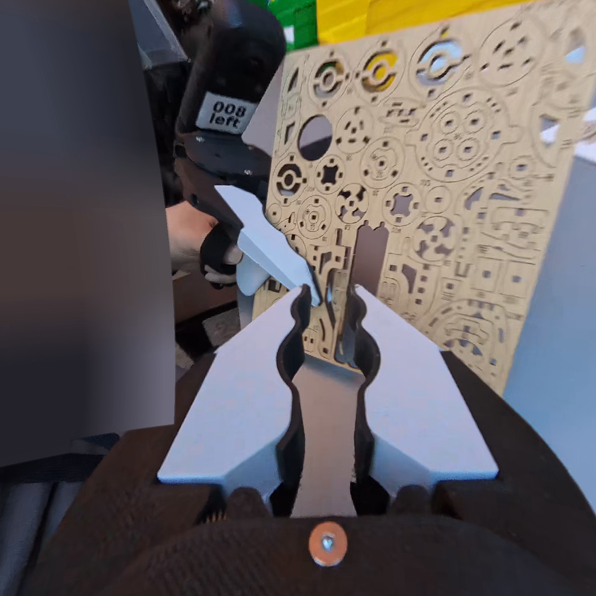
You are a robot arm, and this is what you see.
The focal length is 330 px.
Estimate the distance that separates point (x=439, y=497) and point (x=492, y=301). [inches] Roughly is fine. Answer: 4 inches
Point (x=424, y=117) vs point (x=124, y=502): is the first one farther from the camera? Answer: yes
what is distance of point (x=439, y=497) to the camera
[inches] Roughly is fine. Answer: 2 inches
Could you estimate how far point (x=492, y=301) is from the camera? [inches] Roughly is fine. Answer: 5 inches
